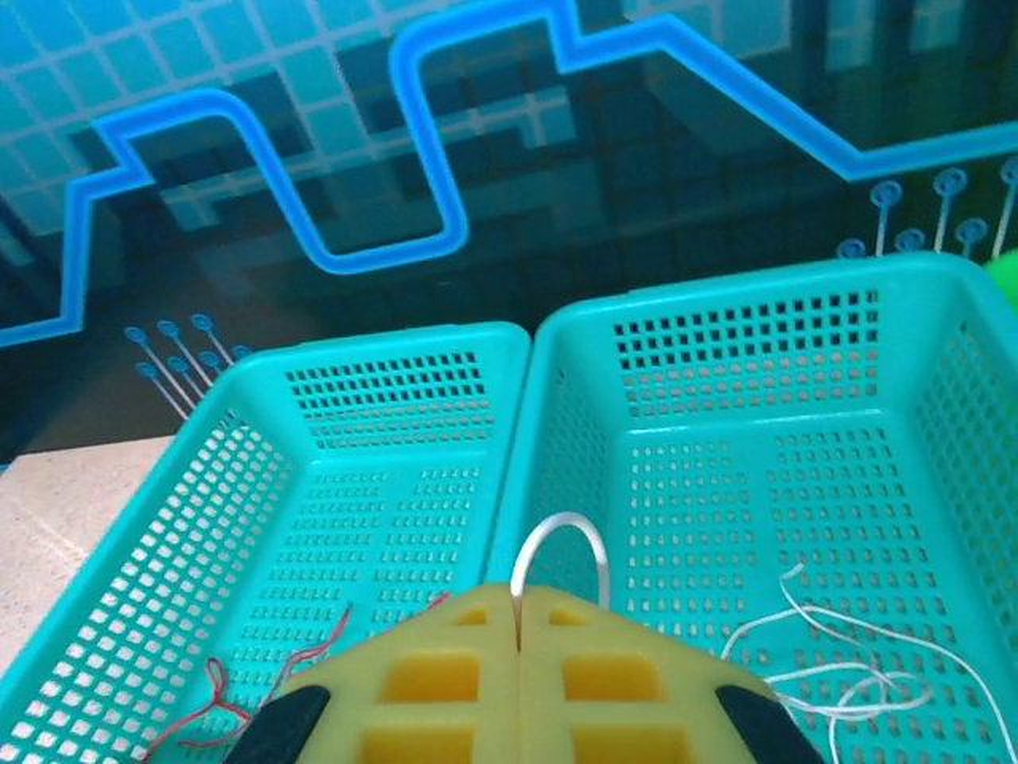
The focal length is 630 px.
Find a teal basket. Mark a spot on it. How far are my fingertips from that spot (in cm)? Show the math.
Where the fingertips would meet: at (520, 619), depth ≈ 9.3 cm
Teal basket: at (334, 476), depth ≈ 53.1 cm
Ahead = object depth − fingertip depth = 53.1 − 9.3 = 43.8 cm
Right of the fingertips ≈ -15.2 cm
Down from the fingertips ≈ 4.1 cm
Distance = √(ahead² + right² + down²) = √(43.8² + (-15.2)² + 4.1²) = 46.5 cm
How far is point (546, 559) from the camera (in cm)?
34.0
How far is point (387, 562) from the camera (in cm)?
44.8
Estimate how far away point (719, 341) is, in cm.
42.3
